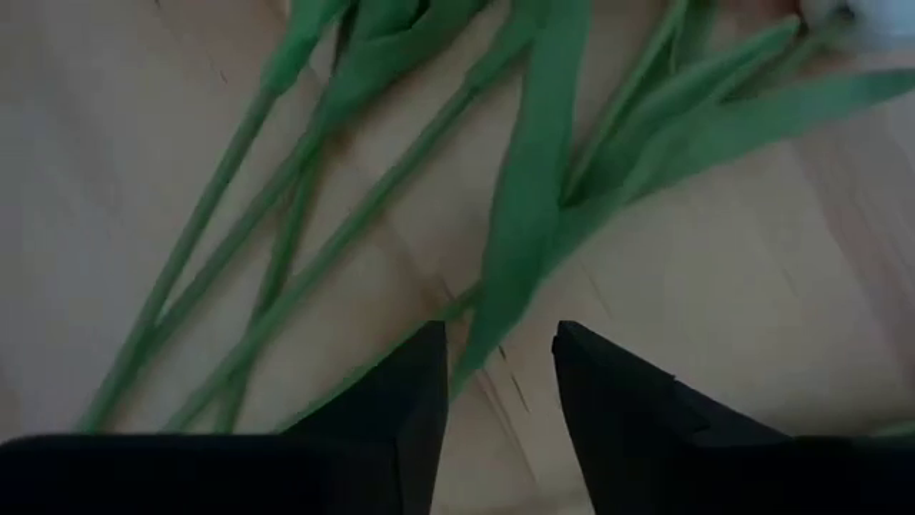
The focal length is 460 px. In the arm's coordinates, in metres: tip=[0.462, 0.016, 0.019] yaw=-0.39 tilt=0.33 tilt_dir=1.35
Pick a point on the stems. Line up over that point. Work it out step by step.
Stems: pixel (529, 245)
Spot straight below the gripper: (503, 321)
Offset right in the picture ≈ 0.006 m
Offset up in the picture ≈ 0.022 m
Picture right, in the arm's axes = (cos(yaw), sin(yaw)) = (cos(-0.39), sin(-0.39)) = (0.925, -0.380)
Picture up, in the arm's axes = (-sin(yaw), cos(yaw)) = (0.380, 0.925)
Move = offset right × picture right + offset up × picture up = 0.006 × (0.925, -0.380) + 0.022 × (0.380, 0.925) = (0.014, 0.018) m
New position = tip + move = (0.462, 0.016) + (0.014, 0.018) = (0.476, 0.034) m
Distance to move = √(0.014² + 0.018²) = 0.023 m
Already lined up (within 0.02 m)? 0.023 ≥ 0.02, so no
